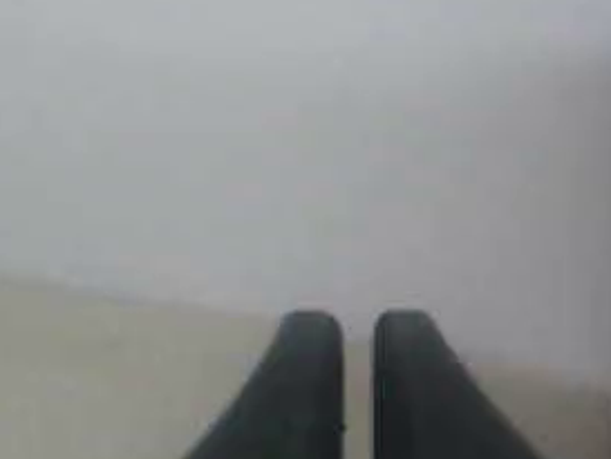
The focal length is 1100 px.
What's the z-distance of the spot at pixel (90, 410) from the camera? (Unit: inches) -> Looks like 23.1 in.
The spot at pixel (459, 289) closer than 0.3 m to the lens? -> No
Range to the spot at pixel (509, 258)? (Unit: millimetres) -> I'd say 678 mm.
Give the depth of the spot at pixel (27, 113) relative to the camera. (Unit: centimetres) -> It's roughly 66.2 cm from the lens.
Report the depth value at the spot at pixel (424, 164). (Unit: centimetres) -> Roughly 65.7 cm.
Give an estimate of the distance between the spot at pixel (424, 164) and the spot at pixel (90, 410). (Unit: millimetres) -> It comes to 234 mm.
